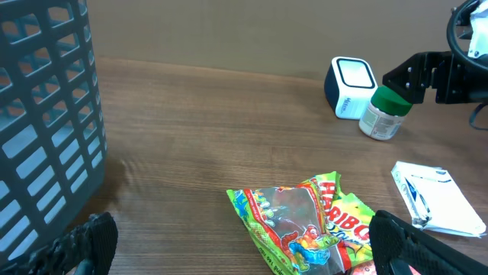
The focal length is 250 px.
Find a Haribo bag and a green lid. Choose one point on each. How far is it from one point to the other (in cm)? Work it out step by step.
Haribo bag: at (307, 221), depth ≈ 26.7 cm
Green lid: at (386, 100), depth ≈ 42.3 cm
Difference across the image ≈ 23.5 cm
Depth difference = 42.3 - 26.7 = 15.6 cm
Total distance = √(difference across the image² + depth difference²) = √(23.5² + 15.6²) = 28.2 cm
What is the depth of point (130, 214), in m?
0.294
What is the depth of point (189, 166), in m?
0.363
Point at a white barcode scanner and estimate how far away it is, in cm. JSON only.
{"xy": [349, 85], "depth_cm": 49.0}
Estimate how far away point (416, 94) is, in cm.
33.1
